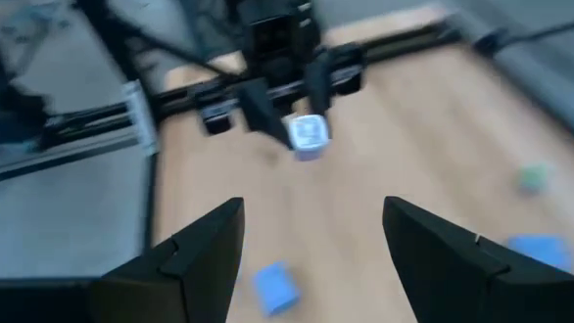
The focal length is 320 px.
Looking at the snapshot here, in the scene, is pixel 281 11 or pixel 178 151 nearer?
pixel 281 11

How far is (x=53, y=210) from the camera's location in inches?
66.98

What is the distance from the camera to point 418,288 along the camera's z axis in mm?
85

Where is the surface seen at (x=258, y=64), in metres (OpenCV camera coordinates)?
(-0.030, -0.100, 0.326)

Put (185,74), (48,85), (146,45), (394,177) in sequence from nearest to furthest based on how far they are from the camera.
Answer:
(394,177) → (146,45) → (185,74) → (48,85)

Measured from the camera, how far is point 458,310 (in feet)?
0.225

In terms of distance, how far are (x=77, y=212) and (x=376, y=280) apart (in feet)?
5.718

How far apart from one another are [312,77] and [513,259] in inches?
10.26

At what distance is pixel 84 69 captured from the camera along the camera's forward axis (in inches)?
99.31

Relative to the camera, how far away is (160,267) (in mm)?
61

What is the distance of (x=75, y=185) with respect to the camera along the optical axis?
179.8cm

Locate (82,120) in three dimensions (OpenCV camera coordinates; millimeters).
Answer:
(-471, -94, 729)

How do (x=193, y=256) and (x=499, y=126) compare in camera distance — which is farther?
(x=499, y=126)

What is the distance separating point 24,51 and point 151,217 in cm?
335.6

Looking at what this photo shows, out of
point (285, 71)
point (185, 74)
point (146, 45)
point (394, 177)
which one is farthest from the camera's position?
point (185, 74)

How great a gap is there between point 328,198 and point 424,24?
1.794ft

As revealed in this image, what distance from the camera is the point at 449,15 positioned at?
785 millimetres

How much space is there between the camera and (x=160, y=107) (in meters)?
0.721

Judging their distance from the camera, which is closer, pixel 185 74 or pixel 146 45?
pixel 146 45

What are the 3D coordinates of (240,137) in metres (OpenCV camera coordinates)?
(-0.095, -0.049, 0.651)

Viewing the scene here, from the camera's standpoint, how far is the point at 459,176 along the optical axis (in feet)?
1.703

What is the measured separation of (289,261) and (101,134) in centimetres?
53.2

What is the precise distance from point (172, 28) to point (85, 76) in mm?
851
